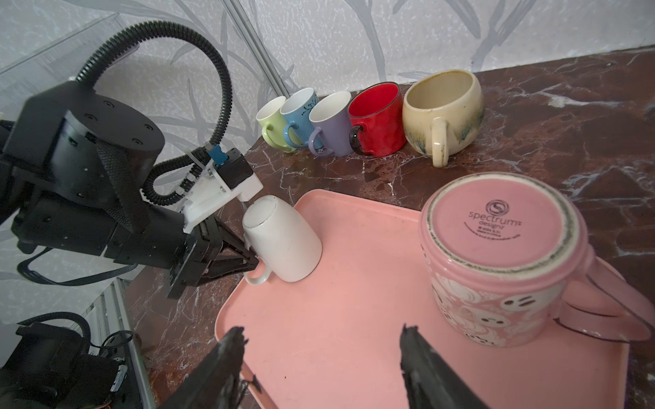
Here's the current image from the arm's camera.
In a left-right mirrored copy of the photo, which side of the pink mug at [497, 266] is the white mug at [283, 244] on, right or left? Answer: right
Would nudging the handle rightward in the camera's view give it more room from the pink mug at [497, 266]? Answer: no
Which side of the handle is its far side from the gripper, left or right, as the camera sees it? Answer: left
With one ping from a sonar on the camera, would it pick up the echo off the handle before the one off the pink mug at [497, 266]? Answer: no
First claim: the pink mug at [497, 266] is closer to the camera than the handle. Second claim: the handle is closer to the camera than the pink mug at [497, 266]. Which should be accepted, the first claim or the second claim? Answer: the first claim
